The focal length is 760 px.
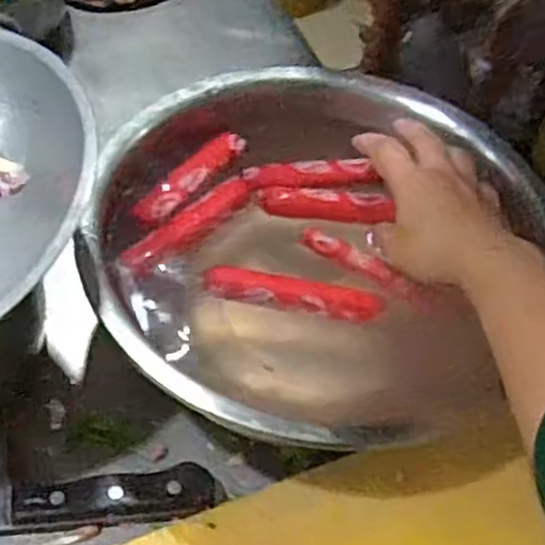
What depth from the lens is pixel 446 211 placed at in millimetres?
487

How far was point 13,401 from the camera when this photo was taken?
0.520 meters

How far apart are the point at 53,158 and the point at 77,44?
37.5 cm

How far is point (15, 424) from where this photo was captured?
1.678ft

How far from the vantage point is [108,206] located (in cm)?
53.7

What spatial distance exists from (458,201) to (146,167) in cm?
22.3

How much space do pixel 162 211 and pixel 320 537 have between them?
25.3cm

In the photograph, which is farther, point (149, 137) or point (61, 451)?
point (149, 137)

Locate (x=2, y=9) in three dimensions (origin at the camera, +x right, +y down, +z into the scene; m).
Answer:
(-0.243, -0.234, 0.686)

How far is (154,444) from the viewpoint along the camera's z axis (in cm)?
52.2

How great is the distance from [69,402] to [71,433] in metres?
0.024

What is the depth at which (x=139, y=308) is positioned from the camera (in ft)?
1.615

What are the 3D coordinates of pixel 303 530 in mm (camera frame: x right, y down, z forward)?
(19, 161, 467)

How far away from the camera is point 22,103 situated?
494mm

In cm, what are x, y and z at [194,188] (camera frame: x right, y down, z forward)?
(-5.9, -6.2, 57.2)

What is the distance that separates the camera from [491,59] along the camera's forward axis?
1.217 m

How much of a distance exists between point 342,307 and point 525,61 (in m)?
0.810

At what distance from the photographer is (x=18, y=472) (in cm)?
49.3

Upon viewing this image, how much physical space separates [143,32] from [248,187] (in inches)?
14.20
